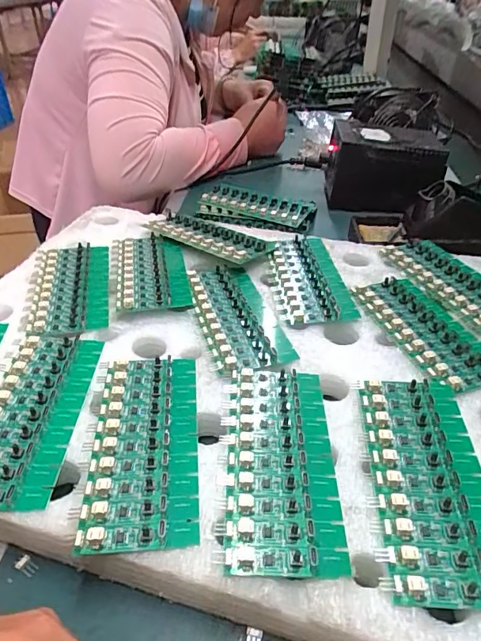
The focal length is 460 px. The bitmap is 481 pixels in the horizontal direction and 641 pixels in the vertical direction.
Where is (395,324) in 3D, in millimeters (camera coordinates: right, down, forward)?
(124, 3, 370)

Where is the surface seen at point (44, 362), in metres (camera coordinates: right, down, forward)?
(-0.142, 0.030, 0.336)

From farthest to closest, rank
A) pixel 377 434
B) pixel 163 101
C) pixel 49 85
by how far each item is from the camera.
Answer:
1. pixel 49 85
2. pixel 163 101
3. pixel 377 434

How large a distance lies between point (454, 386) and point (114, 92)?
572 mm

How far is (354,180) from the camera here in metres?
0.66

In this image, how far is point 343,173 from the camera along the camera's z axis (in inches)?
25.41

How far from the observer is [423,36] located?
6.165 feet

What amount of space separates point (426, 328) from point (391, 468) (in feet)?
0.48

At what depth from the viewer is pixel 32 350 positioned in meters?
0.34

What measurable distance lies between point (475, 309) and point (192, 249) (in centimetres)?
26.3

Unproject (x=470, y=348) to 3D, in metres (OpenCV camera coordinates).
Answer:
(0.174, 0.021, 0.351)

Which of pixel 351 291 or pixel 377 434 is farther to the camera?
pixel 351 291

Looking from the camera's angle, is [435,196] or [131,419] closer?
[131,419]

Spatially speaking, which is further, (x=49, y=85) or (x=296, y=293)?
(x=49, y=85)

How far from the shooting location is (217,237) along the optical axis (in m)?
0.48

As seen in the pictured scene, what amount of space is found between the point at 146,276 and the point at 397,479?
0.27m

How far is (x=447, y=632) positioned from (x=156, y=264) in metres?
0.35

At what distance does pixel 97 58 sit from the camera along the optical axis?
0.64 meters

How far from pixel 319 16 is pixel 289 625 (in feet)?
5.35

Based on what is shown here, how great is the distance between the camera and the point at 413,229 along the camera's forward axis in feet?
1.74

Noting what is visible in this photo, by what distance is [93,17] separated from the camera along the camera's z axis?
645 millimetres

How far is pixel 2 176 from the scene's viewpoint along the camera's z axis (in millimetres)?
1761

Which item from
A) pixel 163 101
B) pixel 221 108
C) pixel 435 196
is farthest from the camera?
pixel 221 108
